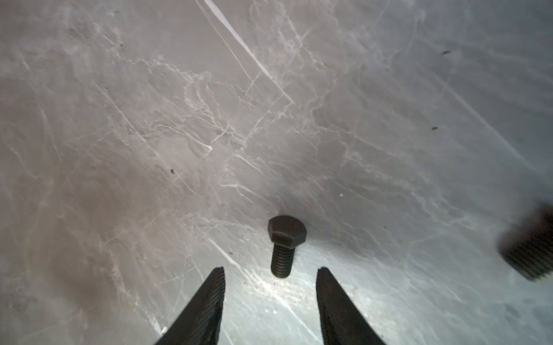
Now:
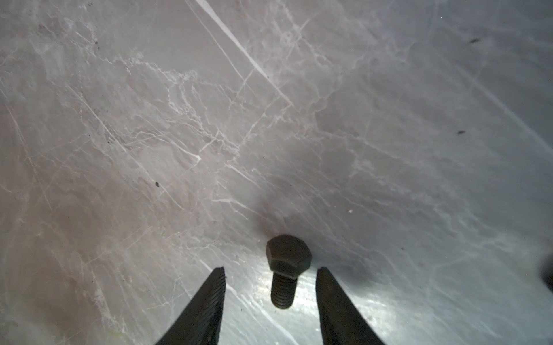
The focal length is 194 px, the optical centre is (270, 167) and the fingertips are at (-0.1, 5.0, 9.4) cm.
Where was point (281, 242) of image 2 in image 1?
[281, 220]
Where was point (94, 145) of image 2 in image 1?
[116, 136]
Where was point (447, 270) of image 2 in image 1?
[422, 245]
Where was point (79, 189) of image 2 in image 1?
[100, 175]
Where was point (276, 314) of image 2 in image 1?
[275, 285]
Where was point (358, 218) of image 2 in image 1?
[348, 201]
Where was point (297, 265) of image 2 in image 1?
[294, 237]
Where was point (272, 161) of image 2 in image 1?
[274, 151]
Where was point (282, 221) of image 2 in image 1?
[282, 203]
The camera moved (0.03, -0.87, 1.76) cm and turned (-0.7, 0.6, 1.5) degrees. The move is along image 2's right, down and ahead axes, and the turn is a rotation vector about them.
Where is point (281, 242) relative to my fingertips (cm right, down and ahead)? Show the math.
Same point in image 1: (281, 220)
Lens distortion: small
Corrected for the turn = (281, 220) rotated by (0.7, -0.6, -1.5) degrees = (280, 217)
Disparity in y = 217 - 242 = -25 px
Pixels from centre = 217 - 167 = 50 px
Depth = (focal length × move down - pixels from centre × move ahead) / disparity = (194 × (-0.87) - 50 × 1.76) / (-25) = (-168.78 - 88) / (-25) = -256.78 / (-25) = 10.3 cm
Right of the camera ≈ 0.6 cm
Down from the camera ≈ 3.7 cm
Offset = (right, down, depth) - fingertips = (0.6, 3.7, 10.3) - (-0.1, 5.0, 9.4) = (0.7, -1.3, 0.9) cm
Would the fingertips close on that exact spot? maybe
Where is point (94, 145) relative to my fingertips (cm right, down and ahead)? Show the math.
Same point in image 1: (116, 136)
Lens distortion: small
Corrected for the turn = (116, 136) rotated by (0.7, -0.6, -1.5) degrees = (112, 137)
Disparity in x = 112 - 94 = 18 px
Pixels from centre = 112 - 270 = -158 px
Depth = (focal length × move right - pixels from centre × move ahead) / disparity = (194 × 0.03 - (-158) × 1.76) / 18 = (5.82 - (-278.08)) / 18 = 283.9 / 18 = 15.8 cm
Right of the camera = (x - centre x) × depth / focal length = (94 - 270) × 15.8 / 194 = -14.3 cm
Down from the camera = (y - centre y) × depth / focal length = (145 - 167) × 15.8 / 194 = -1.8 cm
Offset = (right, down, depth) - fingertips = (-14.3, -1.8, 15.8) - (-0.1, 5.0, 9.4) = (-14.2, -6.8, 6.4) cm
Would the fingertips close on that exact spot? no
